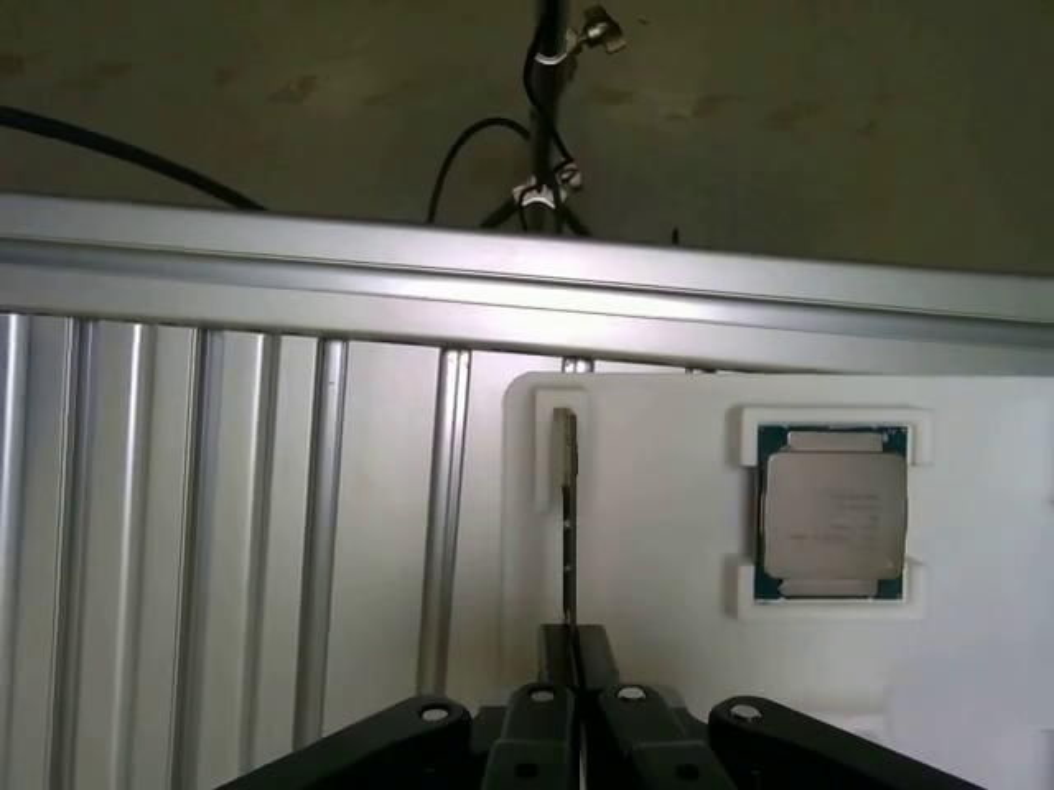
To grasp the processor chip, the gripper must open about 43 mm.
